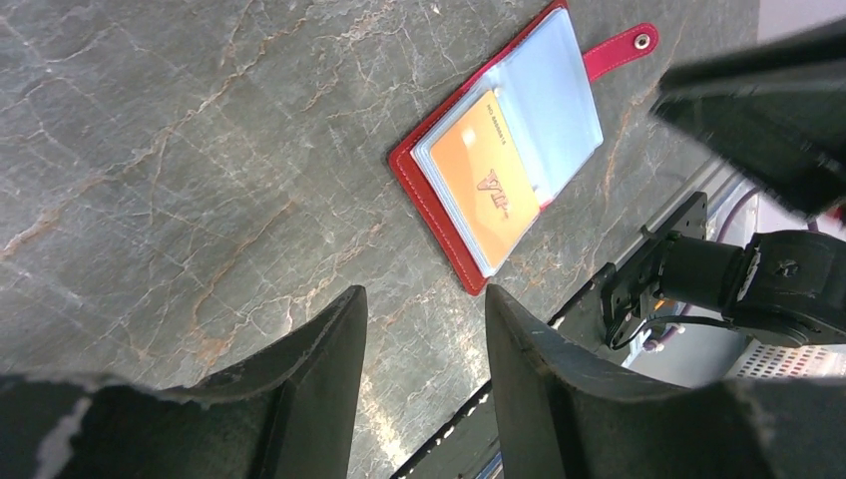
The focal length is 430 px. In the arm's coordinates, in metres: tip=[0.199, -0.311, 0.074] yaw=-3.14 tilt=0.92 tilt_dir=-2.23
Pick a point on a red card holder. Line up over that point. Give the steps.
Red card holder: pixel (630, 45)
Spot straight below the gripper: (335, 258)
Offset right in the picture ≈ 0.212 m
Offset up in the picture ≈ 0.118 m
Picture right, in the arm's axes = (cos(yaw), sin(yaw)) = (cos(-3.14), sin(-3.14)) = (-1.000, -0.002)
Picture up, in the arm's axes = (-sin(yaw), cos(yaw)) = (0.002, -1.000)
Move = offset right × picture right + offset up × picture up = 0.212 × (-1.000, -0.002) + 0.118 × (0.002, -1.000) = (-0.212, -0.118) m
Target = tip + move = (0.199, -0.311) + (-0.212, -0.118) = (-0.013, -0.429) m
Length of the move = √((-0.212)² + (-0.118)²) = 0.243 m
Lined up already (within 0.02 m)? 0.243 ≥ 0.02, so no
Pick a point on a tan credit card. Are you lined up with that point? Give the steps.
Tan credit card: pixel (474, 152)
Spot straight below the gripper: (335, 258)
Offset right in the picture ≈ 0.075 m
Offset up in the picture ≈ 0.048 m
Picture right, in the arm's axes = (cos(yaw), sin(yaw)) = (cos(-3.14), sin(-3.14)) = (-1.000, -0.002)
Picture up, in the arm's axes = (-sin(yaw), cos(yaw)) = (0.002, -1.000)
Move = offset right × picture right + offset up × picture up = 0.075 × (-1.000, -0.002) + 0.048 × (0.002, -1.000) = (-0.075, -0.048) m
Target = tip + move = (0.199, -0.311) + (-0.075, -0.048) = (0.124, -0.359) m
Length of the move = √((-0.075)² + (-0.048)²) = 0.089 m
Lined up (within 0.02 m)? 0.089 ≥ 0.02, so no
